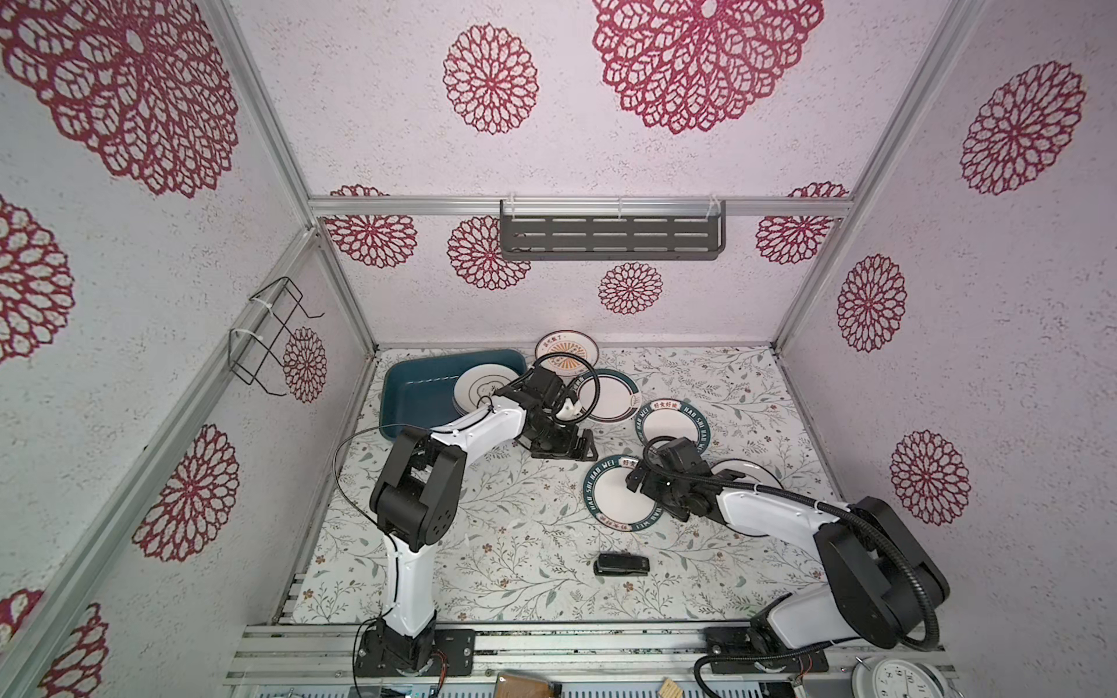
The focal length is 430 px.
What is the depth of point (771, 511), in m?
0.56
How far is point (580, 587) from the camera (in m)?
0.83
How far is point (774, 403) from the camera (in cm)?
112.4
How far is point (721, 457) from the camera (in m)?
1.02
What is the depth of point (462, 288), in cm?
114.4
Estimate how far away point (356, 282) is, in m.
1.12
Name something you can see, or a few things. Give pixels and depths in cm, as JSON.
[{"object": "black small device", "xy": [606, 563], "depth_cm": 81.8}]
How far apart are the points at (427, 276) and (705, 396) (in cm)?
78.5
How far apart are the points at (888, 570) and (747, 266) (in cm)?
82.4
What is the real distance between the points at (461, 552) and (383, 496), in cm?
39.0
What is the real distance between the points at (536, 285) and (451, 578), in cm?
72.3
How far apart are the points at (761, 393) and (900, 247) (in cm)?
43.3
